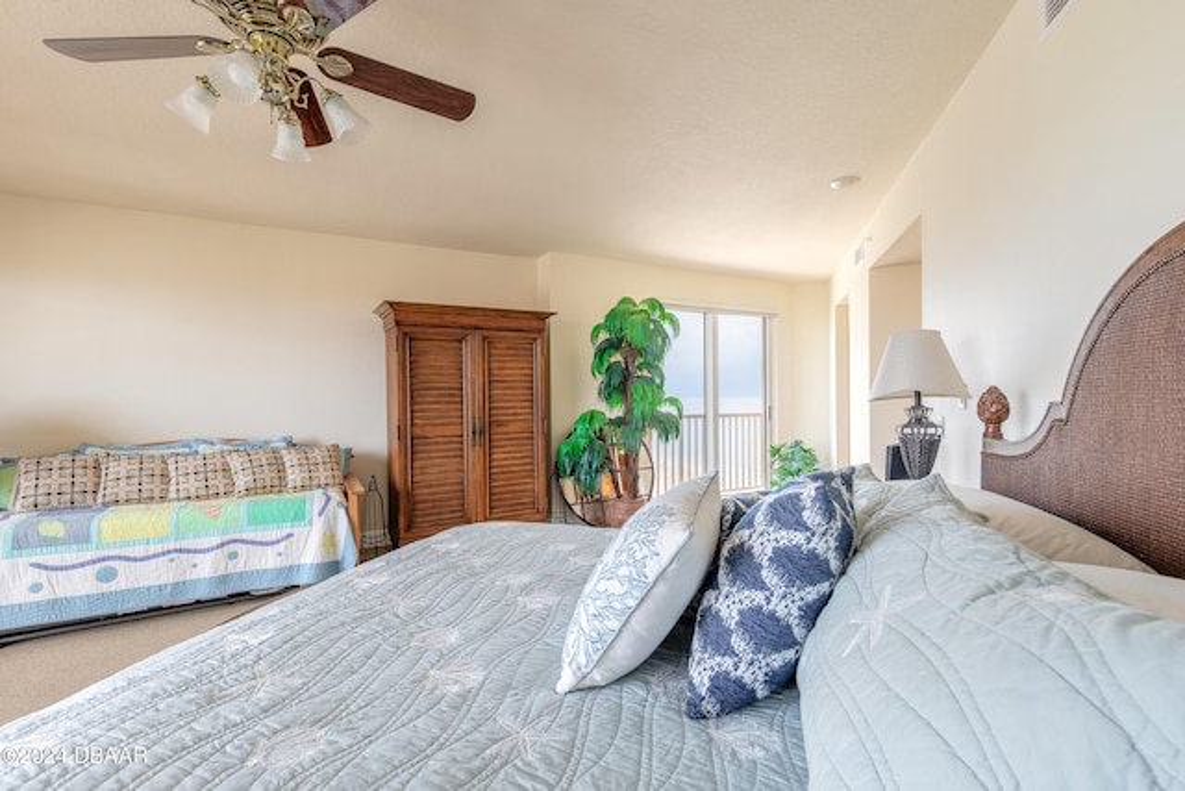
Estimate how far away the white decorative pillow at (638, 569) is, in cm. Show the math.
Opposite edges: (715, 472), (571, 692)
Physical size ≈ 45.9 cm
Size in the image = √((715 − 571)² + (692 − 472)²) = 263 px
Focal length ≈ 490 px
Depth = focal length × physical size ÷ size in the image = 490 × 45.9 ÷ 263 = 85.5 cm
